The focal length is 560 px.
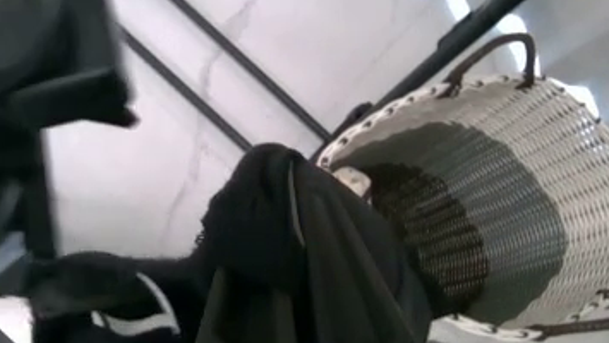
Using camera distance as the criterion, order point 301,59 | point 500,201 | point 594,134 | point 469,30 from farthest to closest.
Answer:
point 301,59 > point 500,201 > point 594,134 > point 469,30

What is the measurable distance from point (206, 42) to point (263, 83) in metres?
0.14

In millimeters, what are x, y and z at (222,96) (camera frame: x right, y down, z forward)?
(-168, -150, 1105)

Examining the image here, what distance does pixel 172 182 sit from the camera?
1005 mm

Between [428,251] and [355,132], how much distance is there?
522mm

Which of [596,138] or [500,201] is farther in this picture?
[500,201]

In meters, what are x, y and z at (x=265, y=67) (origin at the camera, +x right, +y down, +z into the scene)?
(-0.087, -0.217, 1.167)

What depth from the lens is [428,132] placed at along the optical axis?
899 mm

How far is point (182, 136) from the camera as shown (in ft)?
3.42

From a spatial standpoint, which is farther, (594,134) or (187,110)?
(187,110)

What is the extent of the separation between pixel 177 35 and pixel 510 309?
780 mm

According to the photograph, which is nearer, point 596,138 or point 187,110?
point 596,138

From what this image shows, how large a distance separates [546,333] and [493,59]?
922 millimetres

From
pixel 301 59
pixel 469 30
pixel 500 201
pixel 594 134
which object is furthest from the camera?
pixel 301 59

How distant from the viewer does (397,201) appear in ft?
3.60

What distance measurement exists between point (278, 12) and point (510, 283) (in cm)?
71.6

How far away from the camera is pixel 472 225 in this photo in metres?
1.05

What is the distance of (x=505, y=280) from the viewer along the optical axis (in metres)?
0.98

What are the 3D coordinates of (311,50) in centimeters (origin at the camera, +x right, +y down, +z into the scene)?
(1.0, -26.3, 122.8)

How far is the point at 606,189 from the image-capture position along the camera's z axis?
881 mm

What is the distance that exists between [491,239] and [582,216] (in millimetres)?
166

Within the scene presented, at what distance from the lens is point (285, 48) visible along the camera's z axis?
1.20m

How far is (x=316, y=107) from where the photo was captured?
1189 millimetres
